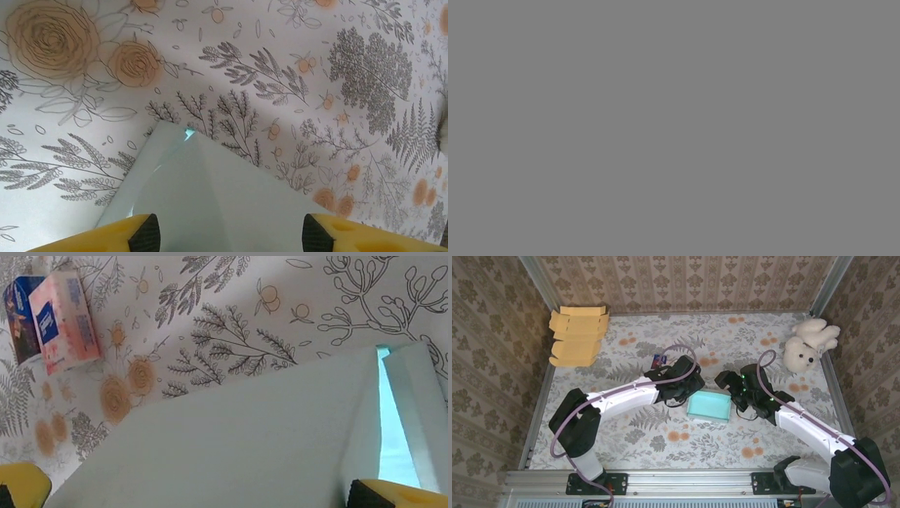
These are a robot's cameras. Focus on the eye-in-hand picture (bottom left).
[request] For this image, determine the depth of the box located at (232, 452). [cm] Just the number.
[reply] 12.3
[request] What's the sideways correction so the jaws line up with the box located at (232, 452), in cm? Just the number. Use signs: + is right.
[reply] 1.7
